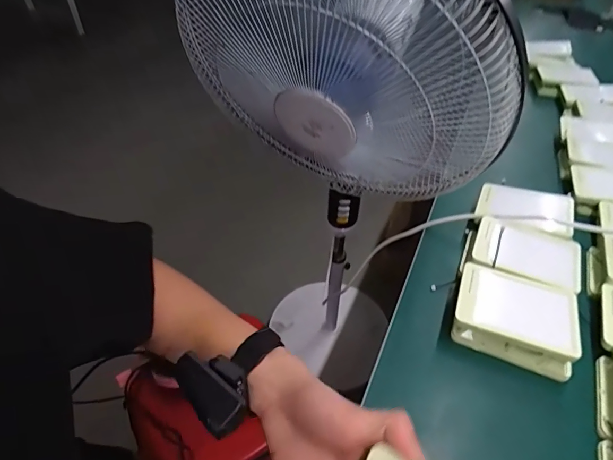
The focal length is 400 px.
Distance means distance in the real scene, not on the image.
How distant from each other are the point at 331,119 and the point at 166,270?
0.787 ft

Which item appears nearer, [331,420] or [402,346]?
[331,420]

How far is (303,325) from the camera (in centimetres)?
127.7

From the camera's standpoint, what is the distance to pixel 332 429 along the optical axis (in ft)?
0.968

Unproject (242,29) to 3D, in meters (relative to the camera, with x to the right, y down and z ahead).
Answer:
(-0.069, -0.216, 0.439)

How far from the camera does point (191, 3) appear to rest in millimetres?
447

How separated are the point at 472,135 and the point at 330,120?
0.678 ft

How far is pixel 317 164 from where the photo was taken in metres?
0.689

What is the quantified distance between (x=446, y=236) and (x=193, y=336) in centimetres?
39.5

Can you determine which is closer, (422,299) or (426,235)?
(422,299)

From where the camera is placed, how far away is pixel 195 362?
338 millimetres

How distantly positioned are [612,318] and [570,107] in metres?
0.617

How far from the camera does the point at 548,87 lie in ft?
3.259

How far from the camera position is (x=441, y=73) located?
1.532 feet

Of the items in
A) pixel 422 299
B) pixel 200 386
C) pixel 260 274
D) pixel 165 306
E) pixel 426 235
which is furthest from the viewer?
pixel 260 274

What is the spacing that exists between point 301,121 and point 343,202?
35.6cm

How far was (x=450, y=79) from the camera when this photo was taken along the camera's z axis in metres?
0.465

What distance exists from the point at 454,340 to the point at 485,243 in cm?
16.5

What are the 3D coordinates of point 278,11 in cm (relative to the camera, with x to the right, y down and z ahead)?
(-2.7, -21.1, 39.2)

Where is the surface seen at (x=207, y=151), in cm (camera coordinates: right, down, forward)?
(-18.7, -14.9, 78.1)

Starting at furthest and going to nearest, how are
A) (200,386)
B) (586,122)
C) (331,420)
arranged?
(586,122), (200,386), (331,420)

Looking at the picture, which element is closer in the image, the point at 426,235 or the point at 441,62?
the point at 441,62

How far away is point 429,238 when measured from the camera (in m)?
0.615
